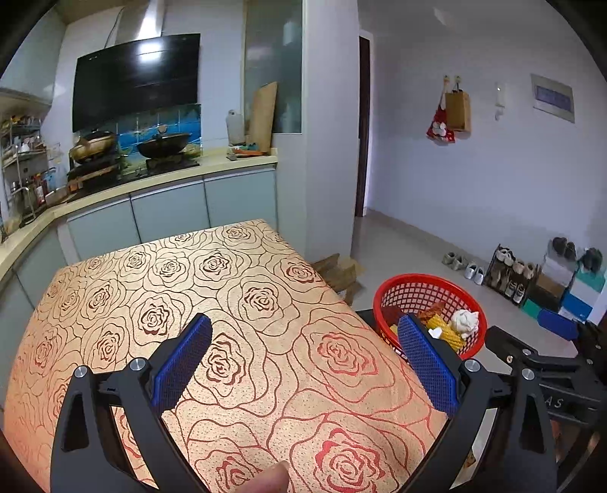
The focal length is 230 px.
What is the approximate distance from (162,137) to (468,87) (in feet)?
7.01

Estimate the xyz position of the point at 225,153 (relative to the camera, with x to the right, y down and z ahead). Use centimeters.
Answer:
(-52.3, -66.8, 142.5)

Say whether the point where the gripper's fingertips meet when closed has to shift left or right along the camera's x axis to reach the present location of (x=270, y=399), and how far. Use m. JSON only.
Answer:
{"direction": "left", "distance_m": 0.034}

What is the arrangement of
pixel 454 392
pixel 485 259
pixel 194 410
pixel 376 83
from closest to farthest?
1. pixel 454 392
2. pixel 194 410
3. pixel 485 259
4. pixel 376 83

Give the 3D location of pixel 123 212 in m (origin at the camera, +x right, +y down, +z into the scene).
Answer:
(-0.803, -0.175, 0.806)

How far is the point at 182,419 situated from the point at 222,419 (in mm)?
45

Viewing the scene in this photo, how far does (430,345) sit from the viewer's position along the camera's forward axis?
0.08 meters

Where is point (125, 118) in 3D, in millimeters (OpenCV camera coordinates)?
(-1111, -839, 961)

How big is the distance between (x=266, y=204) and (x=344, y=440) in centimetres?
116.6

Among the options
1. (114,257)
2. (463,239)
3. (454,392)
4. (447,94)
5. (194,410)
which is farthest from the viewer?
(463,239)

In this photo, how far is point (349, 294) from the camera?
126.5cm

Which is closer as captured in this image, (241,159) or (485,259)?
(241,159)

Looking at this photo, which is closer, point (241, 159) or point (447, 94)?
point (241, 159)

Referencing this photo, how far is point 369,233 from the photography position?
83.65 inches

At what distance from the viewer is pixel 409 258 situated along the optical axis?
5.694ft

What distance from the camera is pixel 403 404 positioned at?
0.634 ft

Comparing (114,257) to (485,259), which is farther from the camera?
(485,259)

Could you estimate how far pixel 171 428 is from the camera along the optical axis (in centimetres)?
15.8

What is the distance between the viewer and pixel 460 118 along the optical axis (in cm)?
125.6

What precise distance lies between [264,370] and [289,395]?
4.3 centimetres

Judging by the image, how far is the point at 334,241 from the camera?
4.084 ft

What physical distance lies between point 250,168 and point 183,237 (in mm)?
674

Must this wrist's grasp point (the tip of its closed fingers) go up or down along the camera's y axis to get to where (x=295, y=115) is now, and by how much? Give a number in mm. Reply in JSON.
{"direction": "up", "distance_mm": 638}

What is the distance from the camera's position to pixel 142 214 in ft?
2.84

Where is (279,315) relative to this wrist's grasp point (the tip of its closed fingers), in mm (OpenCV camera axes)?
(-34, 54, 190)

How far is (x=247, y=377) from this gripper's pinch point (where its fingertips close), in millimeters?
158

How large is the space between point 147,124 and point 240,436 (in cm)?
163.3
